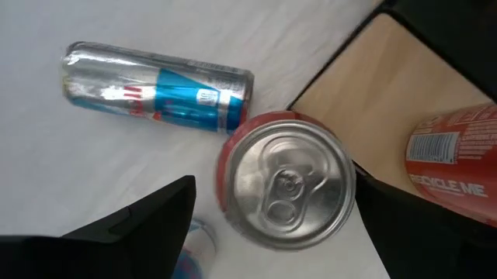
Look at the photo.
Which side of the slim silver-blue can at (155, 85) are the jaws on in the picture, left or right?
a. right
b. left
a
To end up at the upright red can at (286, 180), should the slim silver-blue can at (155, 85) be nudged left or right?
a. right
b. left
a
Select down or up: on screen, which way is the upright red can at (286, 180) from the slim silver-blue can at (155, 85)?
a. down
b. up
a
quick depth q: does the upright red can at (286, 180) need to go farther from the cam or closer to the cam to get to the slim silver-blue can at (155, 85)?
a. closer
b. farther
b
